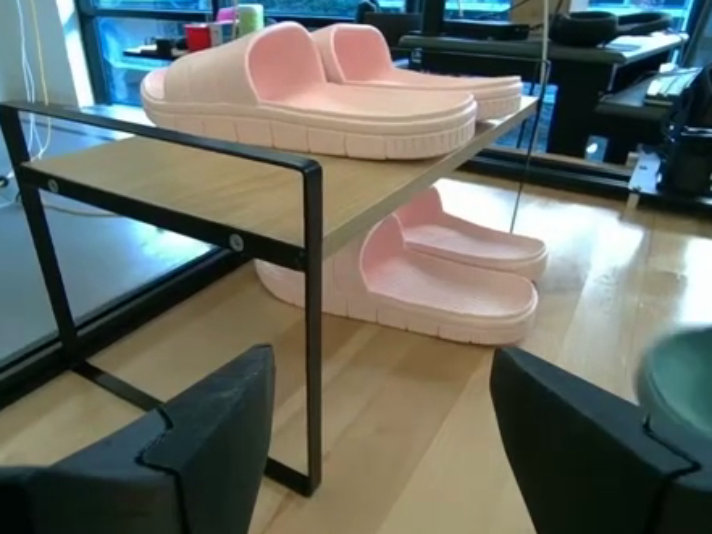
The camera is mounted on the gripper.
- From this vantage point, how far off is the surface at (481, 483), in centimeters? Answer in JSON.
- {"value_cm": 27.9}
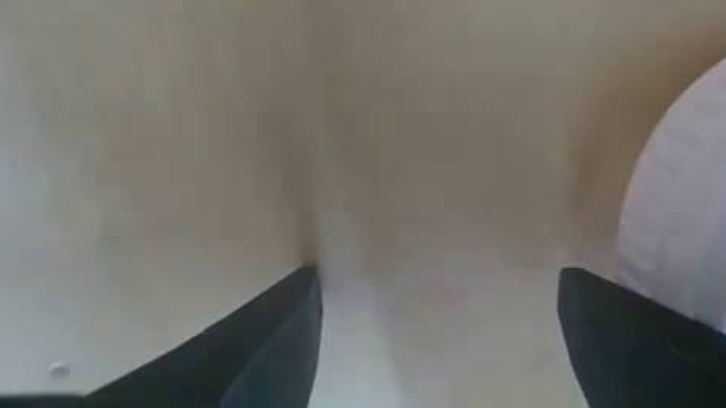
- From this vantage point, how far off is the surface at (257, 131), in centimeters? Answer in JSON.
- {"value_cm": 10.3}
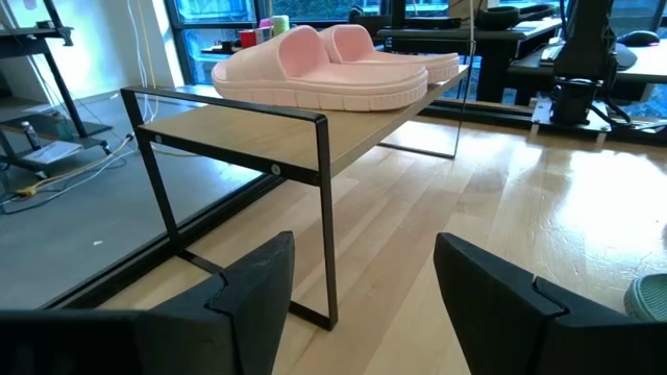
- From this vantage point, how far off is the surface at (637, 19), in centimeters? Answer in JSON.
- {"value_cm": 123.9}
